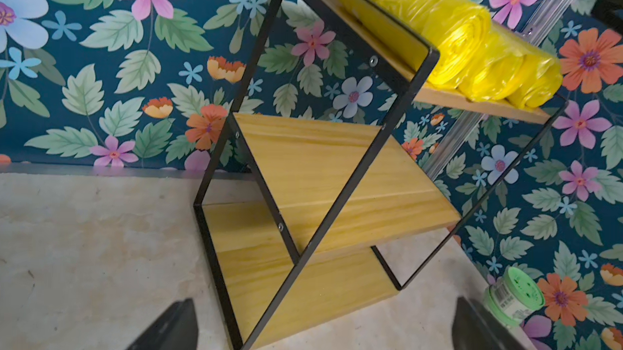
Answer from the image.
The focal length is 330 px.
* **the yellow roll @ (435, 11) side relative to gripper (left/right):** right
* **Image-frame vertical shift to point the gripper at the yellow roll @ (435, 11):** up
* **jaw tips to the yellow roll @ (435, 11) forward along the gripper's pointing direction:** 17 centimetres
